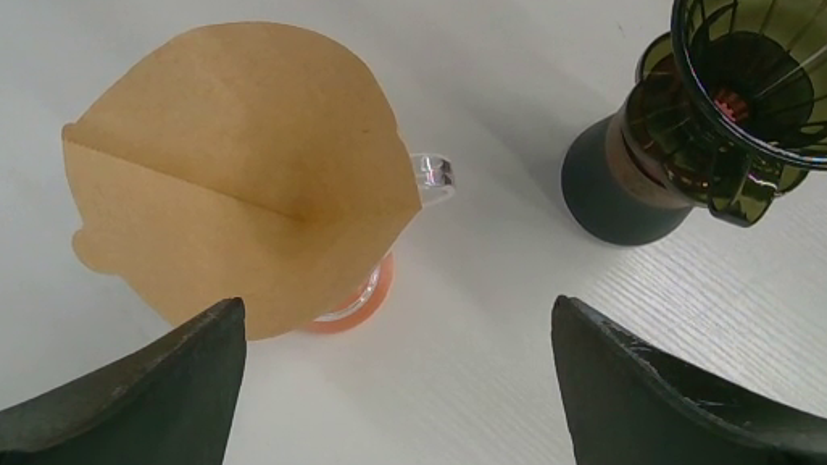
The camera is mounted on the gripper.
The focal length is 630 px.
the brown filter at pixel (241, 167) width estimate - 4.2 inches
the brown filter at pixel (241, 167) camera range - 9.8 inches
